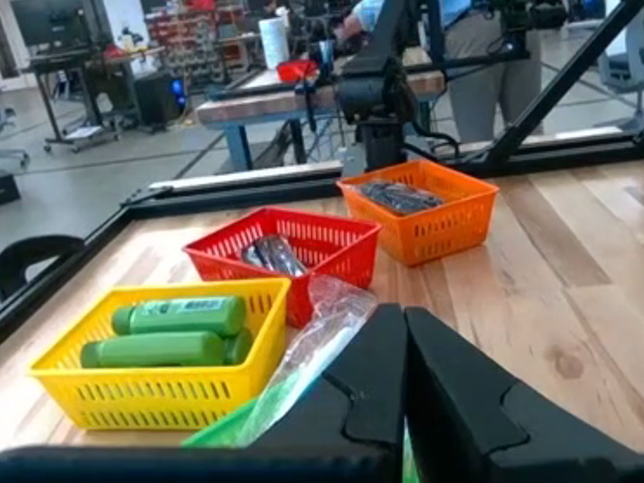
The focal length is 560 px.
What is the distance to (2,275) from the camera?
619 millimetres

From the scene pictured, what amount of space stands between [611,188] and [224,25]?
164.76 inches

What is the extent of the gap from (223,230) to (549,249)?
1.015 ft

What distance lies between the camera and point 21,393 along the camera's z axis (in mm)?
441

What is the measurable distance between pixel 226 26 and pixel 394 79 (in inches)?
157.83

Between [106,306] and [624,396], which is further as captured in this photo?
[106,306]

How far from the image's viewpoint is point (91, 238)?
695mm

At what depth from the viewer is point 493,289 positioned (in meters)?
0.468

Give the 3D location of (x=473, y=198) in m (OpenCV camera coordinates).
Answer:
(0.140, -0.039, 0.514)

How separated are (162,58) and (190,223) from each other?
403.6 cm

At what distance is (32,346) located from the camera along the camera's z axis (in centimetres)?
50.9

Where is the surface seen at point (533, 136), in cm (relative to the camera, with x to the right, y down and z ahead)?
(29.7, -14.7, 77.2)

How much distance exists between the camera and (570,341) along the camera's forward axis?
15.16 inches

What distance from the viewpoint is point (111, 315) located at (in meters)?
0.426

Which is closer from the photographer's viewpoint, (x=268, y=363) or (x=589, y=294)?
(x=268, y=363)

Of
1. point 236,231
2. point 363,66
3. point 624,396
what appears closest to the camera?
point 624,396

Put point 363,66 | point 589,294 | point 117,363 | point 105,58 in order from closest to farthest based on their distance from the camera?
1. point 117,363
2. point 589,294
3. point 363,66
4. point 105,58

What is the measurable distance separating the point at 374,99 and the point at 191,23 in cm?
405.6

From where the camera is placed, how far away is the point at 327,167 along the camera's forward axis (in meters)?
0.813

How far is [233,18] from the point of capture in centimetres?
433.5

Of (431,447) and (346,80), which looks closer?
(431,447)

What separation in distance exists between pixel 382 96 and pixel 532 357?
40.3 centimetres

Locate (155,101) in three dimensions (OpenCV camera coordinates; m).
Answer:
(-1.281, -1.080, 4.417)
